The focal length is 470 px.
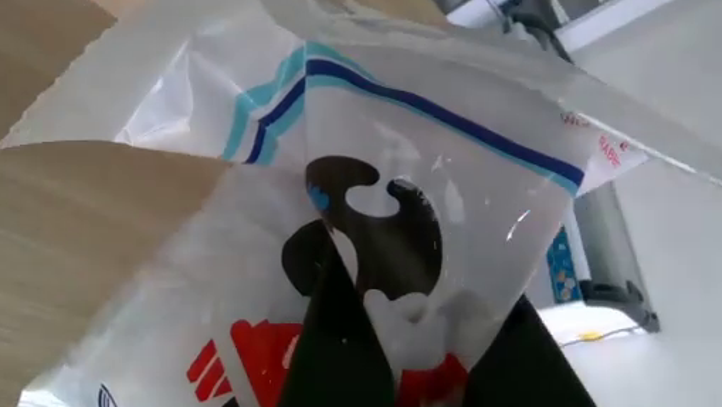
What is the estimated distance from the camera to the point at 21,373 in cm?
35.1

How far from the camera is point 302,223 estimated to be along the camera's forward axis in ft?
0.362

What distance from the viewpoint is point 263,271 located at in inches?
4.35

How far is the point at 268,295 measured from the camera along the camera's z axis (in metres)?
0.109

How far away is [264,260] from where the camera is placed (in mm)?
111

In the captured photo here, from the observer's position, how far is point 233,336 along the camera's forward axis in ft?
0.357

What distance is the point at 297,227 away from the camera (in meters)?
0.111

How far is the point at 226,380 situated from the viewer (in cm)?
10.8
